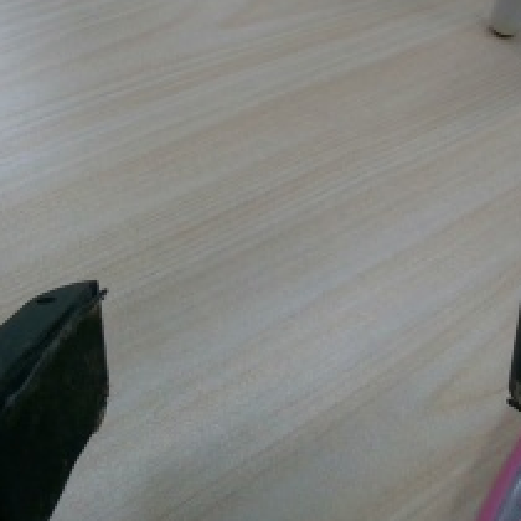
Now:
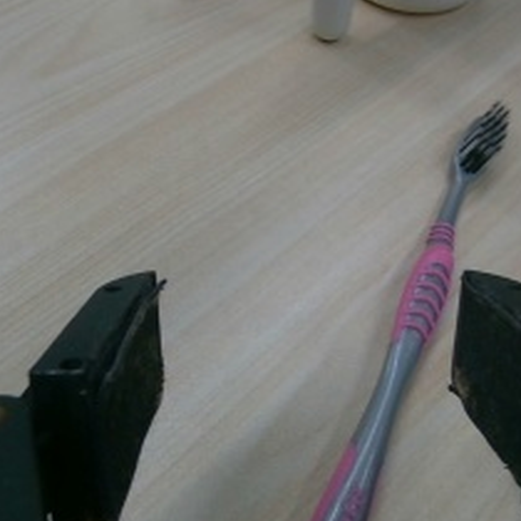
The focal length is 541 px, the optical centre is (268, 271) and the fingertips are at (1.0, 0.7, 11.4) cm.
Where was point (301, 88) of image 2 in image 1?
[475, 74]
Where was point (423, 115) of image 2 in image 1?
out of view
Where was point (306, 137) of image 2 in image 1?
[481, 118]
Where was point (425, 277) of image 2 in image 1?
out of view
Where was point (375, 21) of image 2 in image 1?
out of view
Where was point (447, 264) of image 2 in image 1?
out of view
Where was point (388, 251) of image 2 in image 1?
out of view
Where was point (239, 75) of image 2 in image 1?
[413, 53]
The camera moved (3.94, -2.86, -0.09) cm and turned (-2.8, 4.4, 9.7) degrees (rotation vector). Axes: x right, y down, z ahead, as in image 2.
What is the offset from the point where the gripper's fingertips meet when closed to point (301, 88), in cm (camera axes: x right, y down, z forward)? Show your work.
In image 1: (475, 74)
Lens distortion: small
Without the rotation = (475, 74) rotated by (2.8, -4.4, -9.7) degrees = (395, 20)
Shift in x = 395 - 301 = 94 px
Pixels from centre = 395 - 268 = 127 px
Depth = (focal length · move right - pixels from centre · move ahead) / shift = (541 · 3.94 - 127 · (-0.09)) / 94 = (2131.54 - (-11.43)) / 94 = 2142.97 / 94 = 22.8 cm
Right of the camera = (x - centre x) · depth / focal length = (301 - 268) · 22.8 / 541 = 1.4 cm
Down from the camera = (y - centre y) · depth / focal length = (88 - 271) · 22.8 / 541 = -7.7 cm
From the fingertips = (right, down, depth) - fingertips = (1.4, -7.7, 22.8) - (1.0, 0.7, 11.4) = (0.4, -8.4, 11.4) cm
If I closed now, would that point be between the fingertips? no
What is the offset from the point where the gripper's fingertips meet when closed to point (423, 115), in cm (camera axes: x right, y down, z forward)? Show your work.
In image 1: out of view, so can't triangulate
Depth ≈ 21.6 cm
Right of the camera = (x - centre x) · depth / focal length = (423 - 268) · 21.6 / 541 = 6.2 cm
Down from the camera = (y - centre y) · depth / focal length = (115 - 271) · 21.6 / 541 = -6.2 cm
From the fingertips = (right, down, depth) - fingertips = (6.2, -6.2, 21.6) - (1.0, 0.7, 11.4) = (5.2, -6.9, 10.2) cm
If I closed now, would that point be between the fingertips? no
